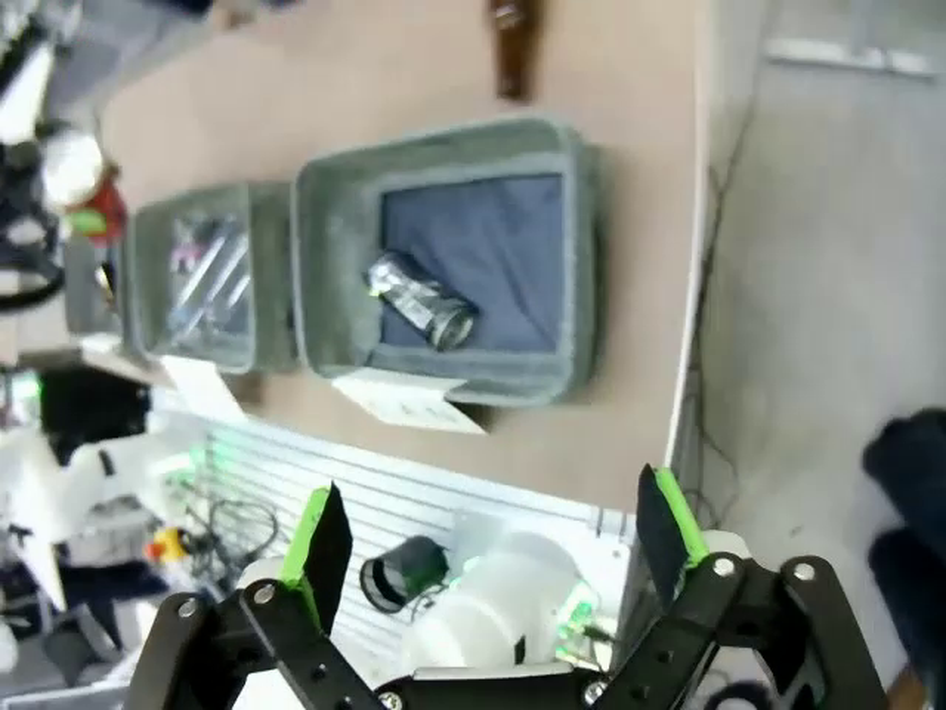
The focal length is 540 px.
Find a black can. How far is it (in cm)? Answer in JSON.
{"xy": [399, 280], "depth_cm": 52.4}
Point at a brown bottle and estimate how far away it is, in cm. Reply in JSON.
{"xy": [513, 18], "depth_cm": 46.2}
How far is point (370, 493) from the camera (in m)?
0.789
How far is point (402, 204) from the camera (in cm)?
55.6
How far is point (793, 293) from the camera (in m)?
1.088
